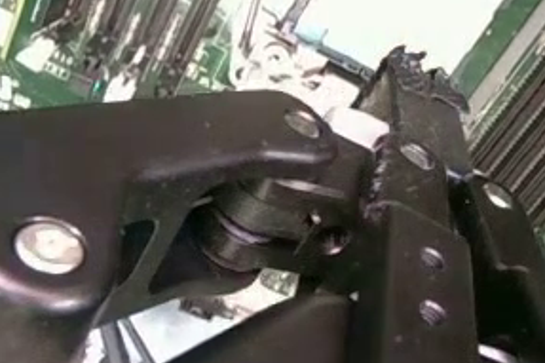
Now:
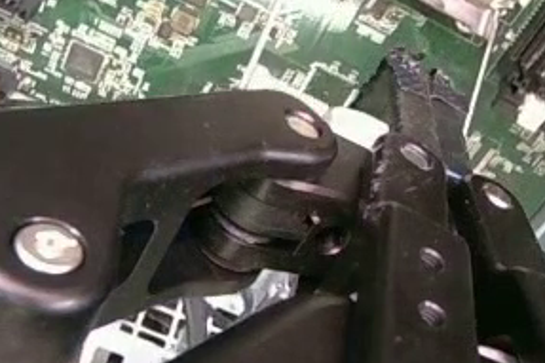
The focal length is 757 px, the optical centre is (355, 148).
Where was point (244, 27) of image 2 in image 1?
hidden
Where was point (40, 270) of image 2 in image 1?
on the gripper
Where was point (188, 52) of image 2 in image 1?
hidden
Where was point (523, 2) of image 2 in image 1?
hidden
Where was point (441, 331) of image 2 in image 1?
on the gripper
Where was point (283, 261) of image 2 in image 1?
on the gripper
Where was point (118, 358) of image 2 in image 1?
out of view
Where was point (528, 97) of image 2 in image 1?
hidden
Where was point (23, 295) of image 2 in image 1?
on the gripper
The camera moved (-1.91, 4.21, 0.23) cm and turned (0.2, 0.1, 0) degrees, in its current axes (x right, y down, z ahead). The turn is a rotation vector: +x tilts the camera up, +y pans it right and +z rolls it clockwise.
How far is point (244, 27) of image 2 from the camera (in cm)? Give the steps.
Match in image 1: hidden, so can't triangulate
Depth by eye ≈ 23.6 cm
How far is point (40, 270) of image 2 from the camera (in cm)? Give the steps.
Match in image 1: it moves with the camera, so can't triangulate
Depth by eye ≈ 6.6 cm
